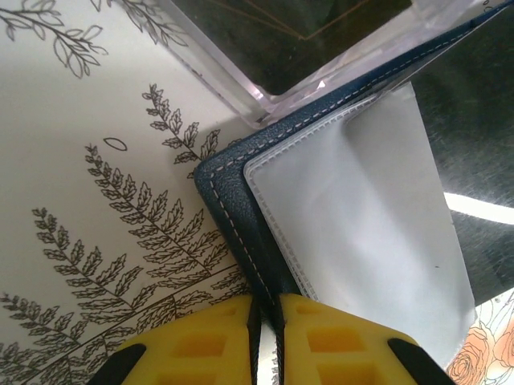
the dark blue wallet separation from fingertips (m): 0.038
